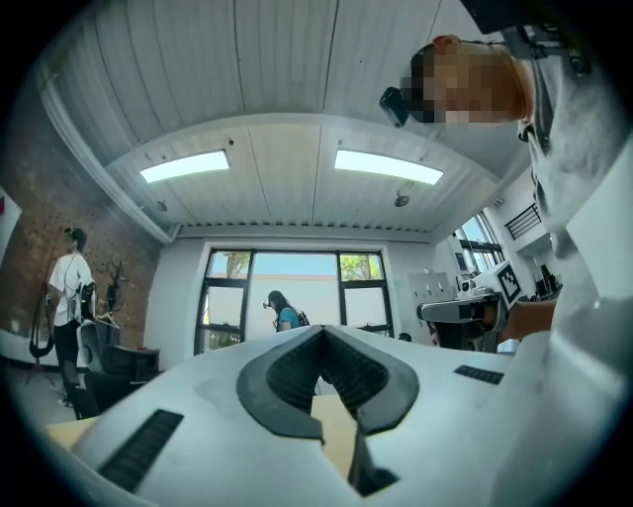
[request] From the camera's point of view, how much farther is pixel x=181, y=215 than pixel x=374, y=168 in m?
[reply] 0.87
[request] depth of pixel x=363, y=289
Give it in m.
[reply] 2.69
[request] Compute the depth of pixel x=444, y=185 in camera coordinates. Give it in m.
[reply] 1.71
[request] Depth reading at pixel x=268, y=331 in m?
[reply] 2.29
